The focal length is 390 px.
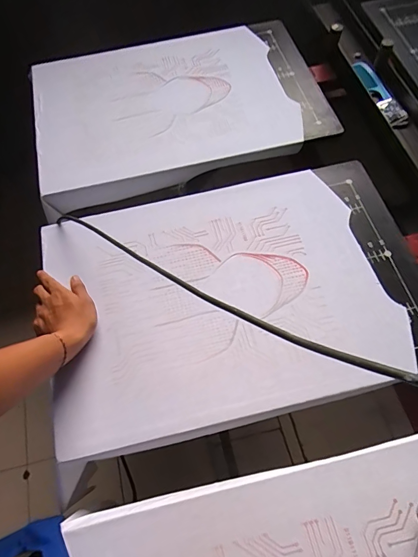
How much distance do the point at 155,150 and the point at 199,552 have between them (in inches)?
27.03

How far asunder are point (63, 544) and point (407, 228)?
729 mm

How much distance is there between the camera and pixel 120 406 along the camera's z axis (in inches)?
21.28

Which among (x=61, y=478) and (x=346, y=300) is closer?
(x=61, y=478)

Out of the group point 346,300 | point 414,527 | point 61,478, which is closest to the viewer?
point 414,527

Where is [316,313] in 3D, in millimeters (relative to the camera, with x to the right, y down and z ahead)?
(166, 55, 607)

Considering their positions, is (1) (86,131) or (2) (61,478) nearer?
(2) (61,478)

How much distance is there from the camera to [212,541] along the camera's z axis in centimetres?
46.1

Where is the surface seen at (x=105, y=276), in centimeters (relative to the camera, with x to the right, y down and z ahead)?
(-17.5, -0.3, 64.9)

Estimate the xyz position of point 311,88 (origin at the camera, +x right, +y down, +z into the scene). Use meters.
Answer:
(0.221, -0.408, 0.868)

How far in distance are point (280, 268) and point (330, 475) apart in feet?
1.025

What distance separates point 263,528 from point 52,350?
34.7 centimetres

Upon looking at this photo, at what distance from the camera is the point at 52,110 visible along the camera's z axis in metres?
0.886

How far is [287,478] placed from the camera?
1.622ft

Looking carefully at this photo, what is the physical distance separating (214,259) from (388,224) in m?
0.311

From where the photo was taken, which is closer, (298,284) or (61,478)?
(61,478)

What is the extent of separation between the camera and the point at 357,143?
30.88 inches

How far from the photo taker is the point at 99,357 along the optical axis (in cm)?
57.8

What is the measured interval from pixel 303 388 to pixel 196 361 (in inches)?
6.18

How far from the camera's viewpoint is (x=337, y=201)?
71.0 cm

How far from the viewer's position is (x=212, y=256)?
26.13 inches

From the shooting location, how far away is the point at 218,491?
1.613 feet

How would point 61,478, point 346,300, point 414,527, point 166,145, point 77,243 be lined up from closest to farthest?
point 414,527, point 61,478, point 346,300, point 77,243, point 166,145
